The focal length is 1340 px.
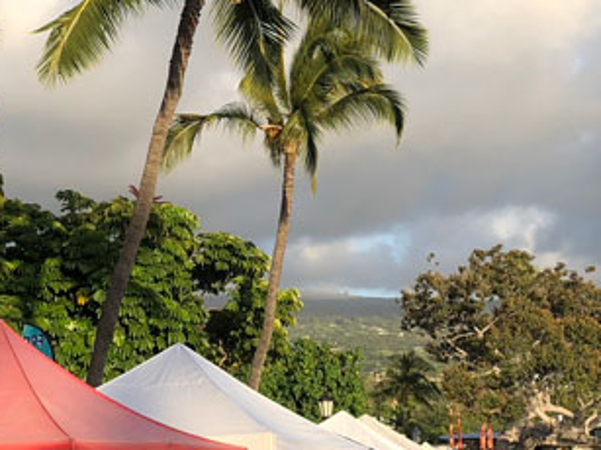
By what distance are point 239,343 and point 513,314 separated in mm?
24204

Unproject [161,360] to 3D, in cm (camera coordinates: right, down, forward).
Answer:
(-173, 168, 1664)

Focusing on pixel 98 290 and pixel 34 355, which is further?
pixel 98 290

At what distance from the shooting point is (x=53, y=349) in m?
36.4

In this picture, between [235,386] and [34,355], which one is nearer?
[34,355]

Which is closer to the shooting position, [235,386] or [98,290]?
[235,386]

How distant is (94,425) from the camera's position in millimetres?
9751

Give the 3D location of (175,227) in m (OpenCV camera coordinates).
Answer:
(-3.65, 0.08, 38.92)

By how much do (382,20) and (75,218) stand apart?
20.1 meters

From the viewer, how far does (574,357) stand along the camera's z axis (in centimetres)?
6397

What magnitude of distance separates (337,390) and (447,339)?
50.7ft

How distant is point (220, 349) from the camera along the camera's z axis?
42.8 m

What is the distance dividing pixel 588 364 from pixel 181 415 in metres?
51.6

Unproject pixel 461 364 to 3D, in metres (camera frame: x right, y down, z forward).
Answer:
(7.55, 6.61, 64.73)

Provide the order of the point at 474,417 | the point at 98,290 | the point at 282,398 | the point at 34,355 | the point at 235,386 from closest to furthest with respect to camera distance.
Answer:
the point at 34,355 → the point at 235,386 → the point at 98,290 → the point at 282,398 → the point at 474,417

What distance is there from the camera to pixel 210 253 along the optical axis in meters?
41.7

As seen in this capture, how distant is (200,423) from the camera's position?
14.8 meters

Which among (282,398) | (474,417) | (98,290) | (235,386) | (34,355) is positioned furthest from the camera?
(474,417)

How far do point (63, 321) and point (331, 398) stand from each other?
676 inches

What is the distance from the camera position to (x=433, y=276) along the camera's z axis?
215ft

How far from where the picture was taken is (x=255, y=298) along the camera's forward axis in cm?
4265

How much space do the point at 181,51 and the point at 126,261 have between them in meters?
3.29

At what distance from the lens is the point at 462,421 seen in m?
67.8
